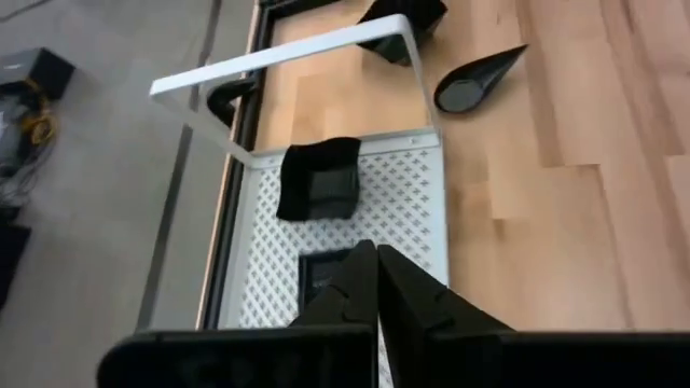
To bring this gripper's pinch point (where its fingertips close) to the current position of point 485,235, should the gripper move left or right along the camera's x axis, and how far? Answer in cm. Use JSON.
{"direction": "right", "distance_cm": 11.1}

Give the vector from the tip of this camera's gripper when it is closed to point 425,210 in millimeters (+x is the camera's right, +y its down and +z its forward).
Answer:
(63, -6, 221)

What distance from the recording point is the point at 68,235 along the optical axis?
1972mm

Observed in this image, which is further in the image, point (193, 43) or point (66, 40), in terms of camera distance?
point (66, 40)

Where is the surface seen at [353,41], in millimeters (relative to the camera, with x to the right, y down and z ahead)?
(3, -102, 229)

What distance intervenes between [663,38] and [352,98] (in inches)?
11.58

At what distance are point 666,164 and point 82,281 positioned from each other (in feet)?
7.52

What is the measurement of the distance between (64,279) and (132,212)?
0.53 meters

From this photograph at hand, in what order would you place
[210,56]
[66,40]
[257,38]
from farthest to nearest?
[66,40] > [210,56] > [257,38]

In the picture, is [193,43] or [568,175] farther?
[193,43]

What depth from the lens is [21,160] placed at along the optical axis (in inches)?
93.90

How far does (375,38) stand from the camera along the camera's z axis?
22.4 centimetres

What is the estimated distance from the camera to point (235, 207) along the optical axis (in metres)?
0.41

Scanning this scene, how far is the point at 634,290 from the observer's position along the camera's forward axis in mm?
254

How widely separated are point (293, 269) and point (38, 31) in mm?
3899

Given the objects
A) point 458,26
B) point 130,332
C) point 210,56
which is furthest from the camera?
point 210,56

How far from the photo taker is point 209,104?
18.19 inches

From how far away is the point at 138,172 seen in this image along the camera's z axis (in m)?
1.93

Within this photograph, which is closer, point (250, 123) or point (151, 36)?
point (250, 123)

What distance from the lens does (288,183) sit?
36.0 cm

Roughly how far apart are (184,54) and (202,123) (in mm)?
2147

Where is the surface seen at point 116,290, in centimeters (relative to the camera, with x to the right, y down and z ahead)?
(-113.0, 45.9, 169.0)

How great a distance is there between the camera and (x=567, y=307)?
26.6cm

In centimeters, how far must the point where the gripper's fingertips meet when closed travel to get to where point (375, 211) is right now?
24.0

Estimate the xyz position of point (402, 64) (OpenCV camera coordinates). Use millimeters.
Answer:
(63, -152, 398)

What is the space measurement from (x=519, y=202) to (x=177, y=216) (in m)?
1.72

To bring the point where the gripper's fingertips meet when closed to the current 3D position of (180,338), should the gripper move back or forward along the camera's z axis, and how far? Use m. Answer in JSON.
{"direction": "back", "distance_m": 0.074}
